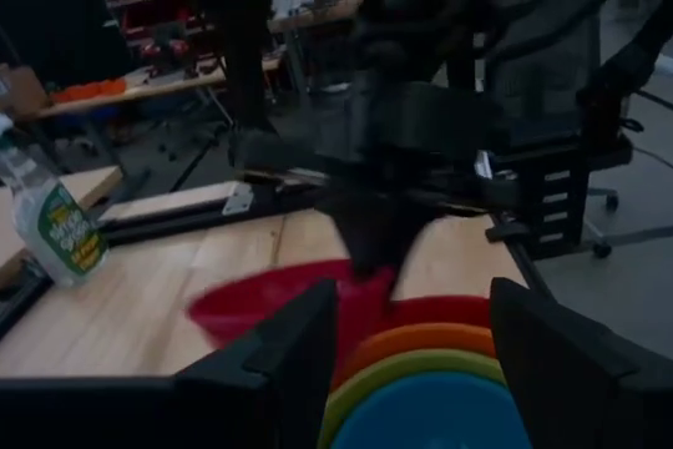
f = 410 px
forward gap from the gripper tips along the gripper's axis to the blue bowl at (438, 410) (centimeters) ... 14
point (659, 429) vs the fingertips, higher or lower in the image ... lower
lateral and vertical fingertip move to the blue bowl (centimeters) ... right 3, then down 18
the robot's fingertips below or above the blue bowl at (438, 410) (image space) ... above
